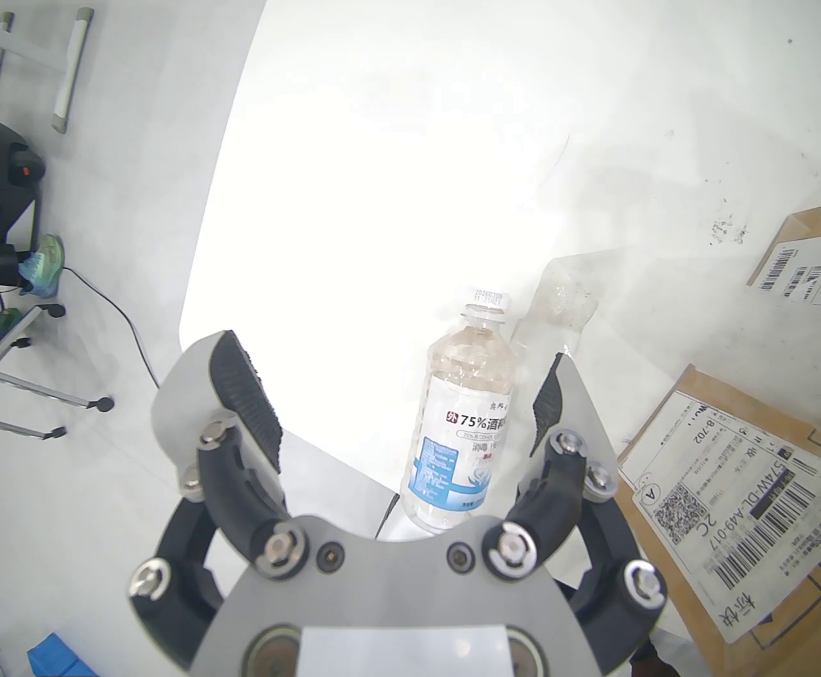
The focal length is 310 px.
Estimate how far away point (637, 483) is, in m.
0.205
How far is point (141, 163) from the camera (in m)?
1.001
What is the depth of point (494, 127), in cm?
21.9
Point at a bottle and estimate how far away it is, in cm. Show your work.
Location: (471, 365)
Edge pixels: (420, 403), (505, 420)
Span in pixels = √((505 - 420)² + (420 - 403)²) = 87 px
Physical span ≈ 5.9 cm
Depth = focal length × physical span / span in pixels = 310 × 5.9 / 87 = 21.0 cm
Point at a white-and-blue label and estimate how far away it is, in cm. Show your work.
Location: (463, 422)
Edge pixels: (419, 438), (492, 455)
Span in pixels = √((492 - 419)² + (455 - 438)²) = 75 px
Physical span ≈ 5.1 cm
Depth = focal length × physical span / span in pixels = 310 × 5.1 / 75 = 21.1 cm
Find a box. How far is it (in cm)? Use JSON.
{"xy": [719, 492], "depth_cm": 14.7}
